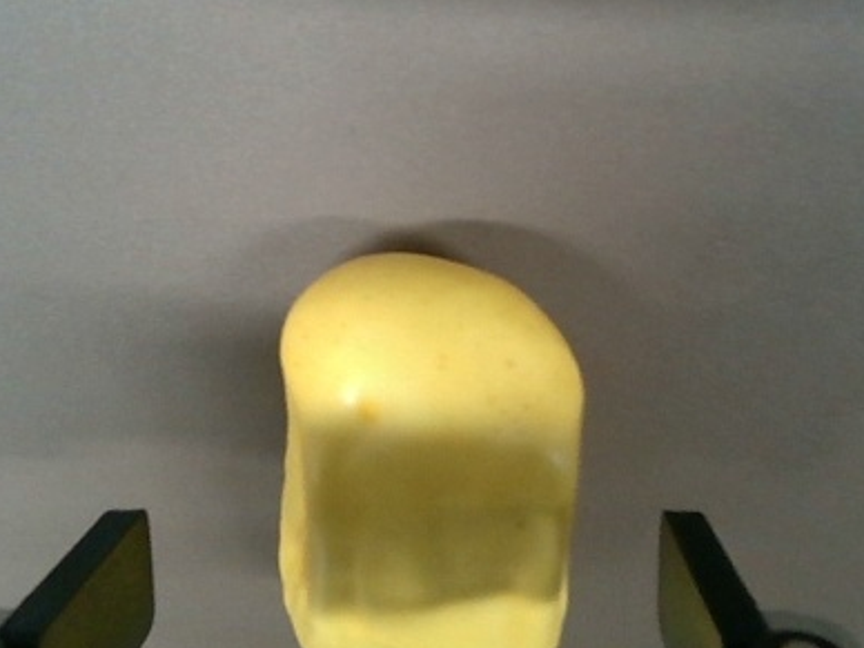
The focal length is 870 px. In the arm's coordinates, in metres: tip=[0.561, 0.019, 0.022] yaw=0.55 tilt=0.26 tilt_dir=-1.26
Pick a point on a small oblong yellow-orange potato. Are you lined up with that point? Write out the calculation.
Small oblong yellow-orange potato: pixel (430, 479)
Where the gripper would land: (406, 567)
Error right in the image ≈ 0.009 m
Error up in the image ≈ 0.041 m
Image right, in the arm's axes = (cos(yaw), sin(yaw)) = (cos(0.55), sin(0.55)) = (0.853, 0.523)
Image up, in the arm's axes = (-sin(yaw), cos(yaw)) = (-0.523, 0.853)
Move = error right · image right + error up · image up = 0.009 · (0.853, 0.523) + 0.041 · (-0.523, 0.853) = (-0.014, 0.040) m
New position = tip + move = (0.561, 0.019) + (-0.014, 0.040) = (0.547, 0.059) m
Length of the move = √((-0.014)² + 0.040²) = 0.042 m
Lined up (within 0.02 m)? 0.042 ≥ 0.02, so no
